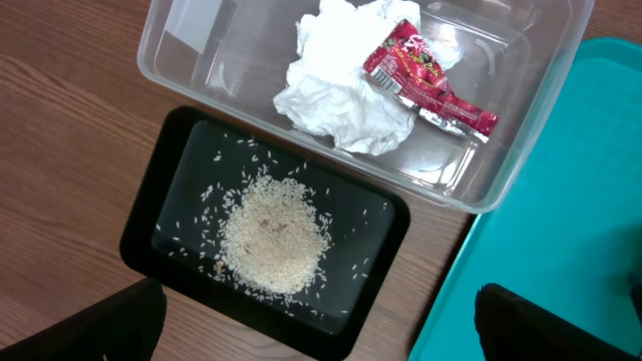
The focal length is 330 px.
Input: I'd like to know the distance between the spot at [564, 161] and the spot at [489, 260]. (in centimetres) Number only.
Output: 12.6
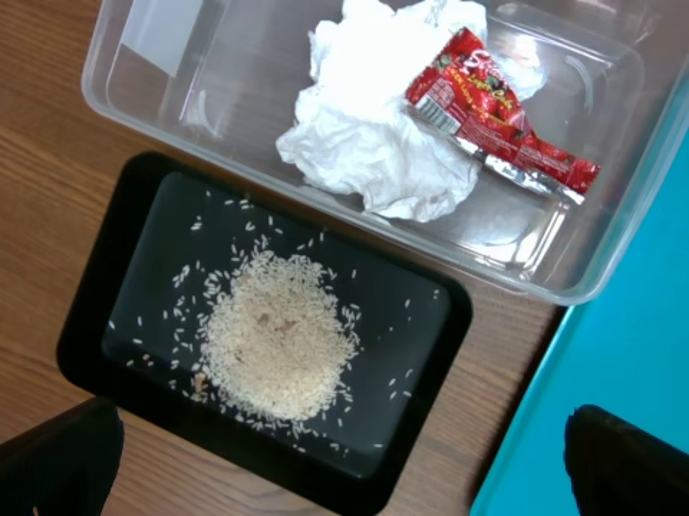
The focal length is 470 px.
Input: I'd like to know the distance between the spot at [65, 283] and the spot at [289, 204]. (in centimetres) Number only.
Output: 20.6
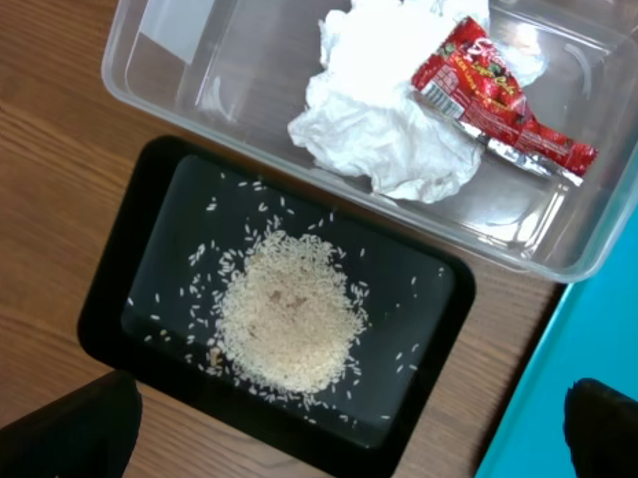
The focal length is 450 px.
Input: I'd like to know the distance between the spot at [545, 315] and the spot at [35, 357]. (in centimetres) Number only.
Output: 44.7
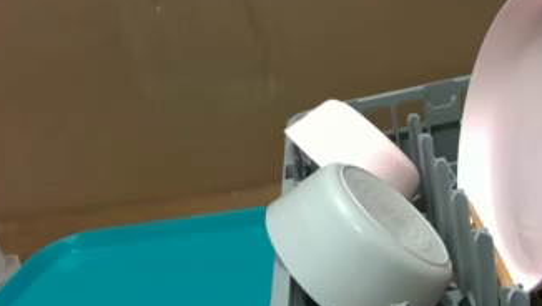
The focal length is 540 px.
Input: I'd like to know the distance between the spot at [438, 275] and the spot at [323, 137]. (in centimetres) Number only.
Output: 14.4
